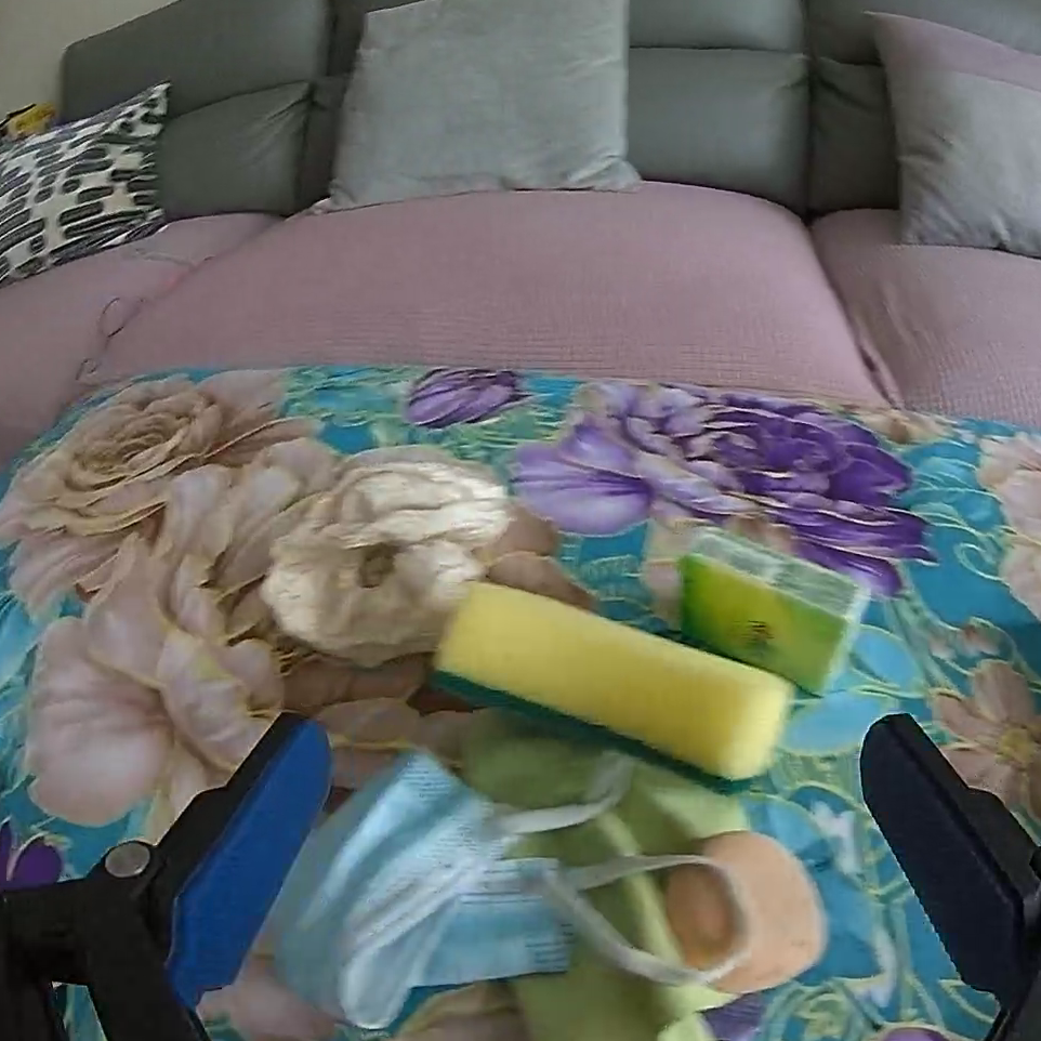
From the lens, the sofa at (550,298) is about 49 cm away.
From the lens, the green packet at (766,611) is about 22 cm away.
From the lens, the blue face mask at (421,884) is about 16 cm away.
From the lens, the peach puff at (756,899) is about 16 cm away.
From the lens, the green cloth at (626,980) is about 15 cm away.
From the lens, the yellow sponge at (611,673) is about 17 cm away.
